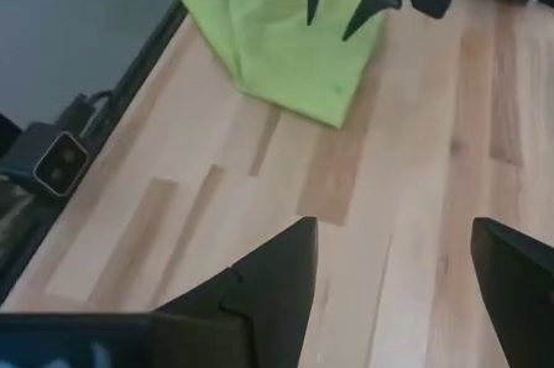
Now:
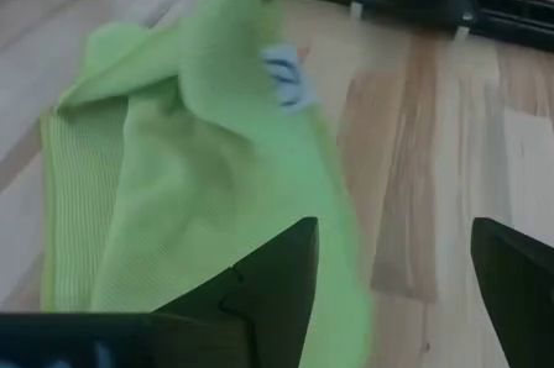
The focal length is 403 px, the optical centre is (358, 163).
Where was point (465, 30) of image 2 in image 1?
[534, 0]
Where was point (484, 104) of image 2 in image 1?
[546, 55]
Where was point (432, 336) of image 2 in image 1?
[522, 183]
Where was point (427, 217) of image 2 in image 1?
[516, 125]
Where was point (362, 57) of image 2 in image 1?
[466, 19]
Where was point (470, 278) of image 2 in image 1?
[541, 157]
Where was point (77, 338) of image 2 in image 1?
on the gripper
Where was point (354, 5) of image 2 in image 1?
out of view
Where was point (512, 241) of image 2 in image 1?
on the gripper
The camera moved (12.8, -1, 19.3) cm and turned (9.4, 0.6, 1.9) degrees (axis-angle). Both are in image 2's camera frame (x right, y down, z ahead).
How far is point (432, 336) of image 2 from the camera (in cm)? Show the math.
Same point in image 1: (522, 183)
Lens distortion: small
Corrected for the turn = (522, 183) rotated by (-9.4, -0.6, -1.9) degrees = (522, 245)
Disparity in y = 245 - 336 = -91 px
Pixels from centre = 245 - 163 = 82 px
Depth = (focal length * move down - pixels from centre * move ahead) / disparity = (403 * (-1) - 82 * 19.3) / (-91) = (-403 - 1582.6) / (-91) = -1985.6 / (-91) = 21.8 cm
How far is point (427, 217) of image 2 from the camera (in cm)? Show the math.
Same point in image 1: (516, 125)
Lens distortion: small
Corrected for the turn = (516, 125) rotated by (-9.4, -0.6, -1.9) degrees = (510, 186)
Disparity in x = 510 - 427 = 83 px
Pixels from centre = 510 - 358 = 152 px
Depth = (focal length * move right - pixels from centre * move ahead) / disparity = (403 * 12.8 - 152 * 19.3) / 83 = (5158.4 - 2933.6) / 83 = 2224.8 / 83 = 26.8 cm
